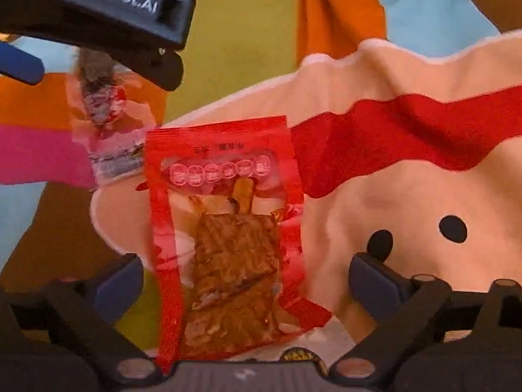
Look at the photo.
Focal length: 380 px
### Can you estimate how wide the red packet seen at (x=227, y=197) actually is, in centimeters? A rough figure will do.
7

